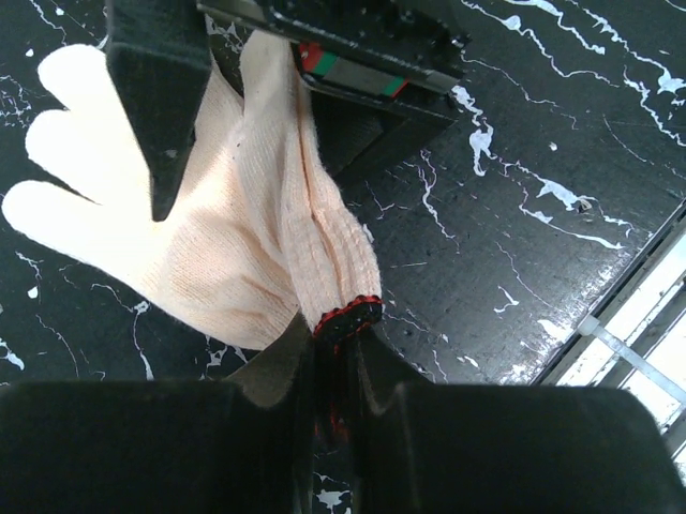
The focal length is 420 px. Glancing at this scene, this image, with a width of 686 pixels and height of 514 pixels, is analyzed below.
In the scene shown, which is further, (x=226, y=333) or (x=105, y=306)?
(x=105, y=306)

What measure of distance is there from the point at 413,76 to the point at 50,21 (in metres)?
0.213

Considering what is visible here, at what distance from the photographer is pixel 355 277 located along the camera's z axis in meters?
0.124

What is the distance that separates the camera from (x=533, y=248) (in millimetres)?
174

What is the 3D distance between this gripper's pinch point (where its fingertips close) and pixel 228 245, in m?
0.055

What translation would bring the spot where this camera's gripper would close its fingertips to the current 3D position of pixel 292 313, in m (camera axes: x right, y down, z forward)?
(-0.016, 0.002, 0.015)

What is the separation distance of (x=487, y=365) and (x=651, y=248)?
0.081m

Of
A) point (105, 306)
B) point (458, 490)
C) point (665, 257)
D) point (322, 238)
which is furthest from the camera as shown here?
point (105, 306)

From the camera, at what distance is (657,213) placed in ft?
0.555

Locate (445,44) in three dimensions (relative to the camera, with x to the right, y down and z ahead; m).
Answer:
(0.032, -0.062, 0.119)

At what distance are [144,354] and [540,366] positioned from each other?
0.172 metres

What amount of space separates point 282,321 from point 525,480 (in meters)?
0.141

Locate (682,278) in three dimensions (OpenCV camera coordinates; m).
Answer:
(0.139, 0.007, 0.166)

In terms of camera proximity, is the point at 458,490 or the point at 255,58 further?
the point at 255,58

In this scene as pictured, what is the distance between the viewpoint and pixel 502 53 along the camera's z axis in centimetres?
18.5

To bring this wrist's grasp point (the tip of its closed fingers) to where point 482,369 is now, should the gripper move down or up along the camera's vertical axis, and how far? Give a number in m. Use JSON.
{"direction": "down", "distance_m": 0.026}

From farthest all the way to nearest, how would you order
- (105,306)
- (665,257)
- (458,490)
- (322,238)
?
(105,306)
(665,257)
(322,238)
(458,490)

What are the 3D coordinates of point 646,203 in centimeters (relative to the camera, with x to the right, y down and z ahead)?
(12.8, -2.3, 17.0)

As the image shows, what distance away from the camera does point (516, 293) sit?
6.80 inches

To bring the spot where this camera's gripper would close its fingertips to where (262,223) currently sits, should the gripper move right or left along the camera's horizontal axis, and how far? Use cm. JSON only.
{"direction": "left", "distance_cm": 2.7}

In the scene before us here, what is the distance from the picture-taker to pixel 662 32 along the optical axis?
177 mm

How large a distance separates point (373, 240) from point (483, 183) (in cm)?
5.3

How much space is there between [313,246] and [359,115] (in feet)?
0.157

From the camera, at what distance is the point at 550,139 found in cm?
17.8

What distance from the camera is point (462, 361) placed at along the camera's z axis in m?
0.173

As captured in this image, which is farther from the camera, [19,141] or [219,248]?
[19,141]

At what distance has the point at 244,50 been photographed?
0.638ft
